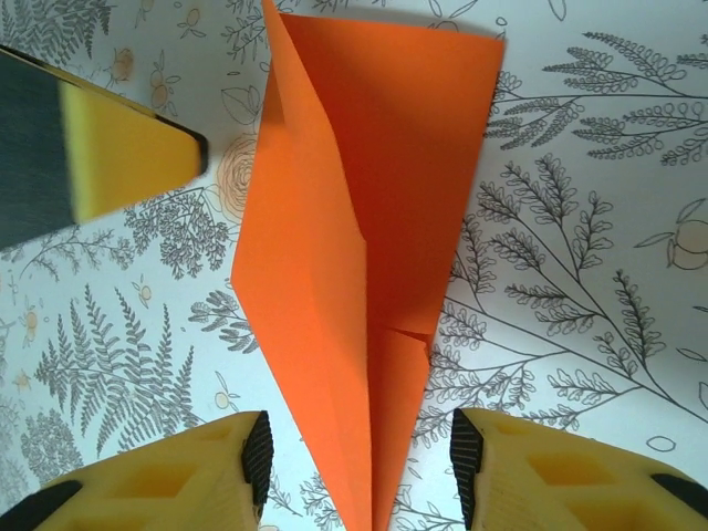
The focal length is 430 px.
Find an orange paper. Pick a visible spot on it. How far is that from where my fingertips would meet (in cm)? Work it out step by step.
Where the fingertips would meet: pixel (362, 429), depth ≈ 9.3 cm
Orange paper: pixel (377, 107), depth ≈ 15.5 cm
Ahead = object depth − fingertip depth = 15.5 − 9.3 = 6.2 cm
Right of the fingertips ≈ 0.6 cm
Down from the fingertips ≈ -9.2 cm
Total distance = √(ahead² + right² + down²) = √(6.2² + 0.6² + (-9.2)²) = 11.1 cm
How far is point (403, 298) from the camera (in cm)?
15.3
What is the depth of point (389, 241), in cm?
15.4
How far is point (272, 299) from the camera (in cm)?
18.4
